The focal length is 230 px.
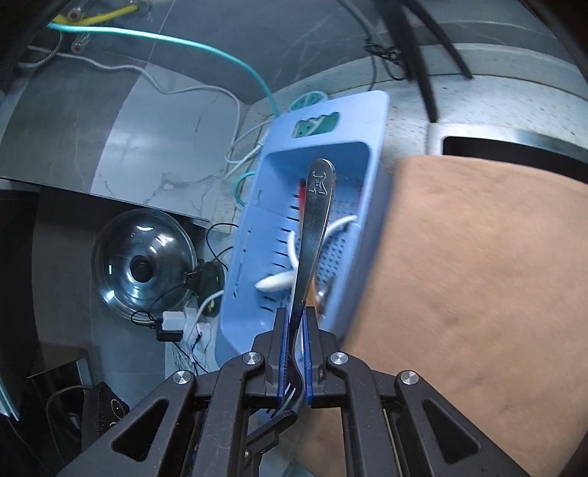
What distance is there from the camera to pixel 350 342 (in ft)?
0.671

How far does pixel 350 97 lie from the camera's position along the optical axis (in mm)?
191

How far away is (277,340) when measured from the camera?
0.094 meters

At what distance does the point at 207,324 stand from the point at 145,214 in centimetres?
32.2

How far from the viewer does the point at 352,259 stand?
17.1 cm

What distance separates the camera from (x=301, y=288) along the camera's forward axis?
0.370ft

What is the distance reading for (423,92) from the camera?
169 mm

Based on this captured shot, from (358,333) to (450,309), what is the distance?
8.9 centimetres

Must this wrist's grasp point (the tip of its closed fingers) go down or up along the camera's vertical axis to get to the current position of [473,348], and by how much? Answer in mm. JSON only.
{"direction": "down", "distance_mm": 37}

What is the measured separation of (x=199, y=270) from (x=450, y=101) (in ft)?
1.975

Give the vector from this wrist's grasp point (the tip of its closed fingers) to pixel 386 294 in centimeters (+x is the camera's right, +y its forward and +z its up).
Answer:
(8.0, 5.9, 0.2)

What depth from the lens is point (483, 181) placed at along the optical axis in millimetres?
133

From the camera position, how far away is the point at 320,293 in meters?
0.261

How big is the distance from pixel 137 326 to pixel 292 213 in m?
0.633

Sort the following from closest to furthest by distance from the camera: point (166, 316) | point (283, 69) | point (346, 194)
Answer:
point (346, 194) < point (283, 69) < point (166, 316)

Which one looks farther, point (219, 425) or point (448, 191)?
point (448, 191)

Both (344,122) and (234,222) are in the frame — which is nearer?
(344,122)

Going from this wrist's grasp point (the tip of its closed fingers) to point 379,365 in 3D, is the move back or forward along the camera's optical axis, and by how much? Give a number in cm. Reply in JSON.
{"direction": "forward", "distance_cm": 5.1}

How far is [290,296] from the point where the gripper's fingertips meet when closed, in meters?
0.193

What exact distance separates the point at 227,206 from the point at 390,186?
358mm

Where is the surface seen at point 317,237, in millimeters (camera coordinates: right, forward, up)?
(10, 105, 8)

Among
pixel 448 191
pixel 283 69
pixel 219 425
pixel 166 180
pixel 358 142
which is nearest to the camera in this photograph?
pixel 219 425

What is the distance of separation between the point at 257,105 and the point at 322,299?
1.442 feet

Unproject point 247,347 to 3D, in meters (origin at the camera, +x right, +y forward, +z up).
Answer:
(-0.063, 0.278, -0.123)

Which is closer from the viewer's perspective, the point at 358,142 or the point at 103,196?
the point at 358,142

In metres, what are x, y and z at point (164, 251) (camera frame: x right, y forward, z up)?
(-0.342, 0.522, 0.007)

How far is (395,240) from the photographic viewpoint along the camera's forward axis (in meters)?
0.189
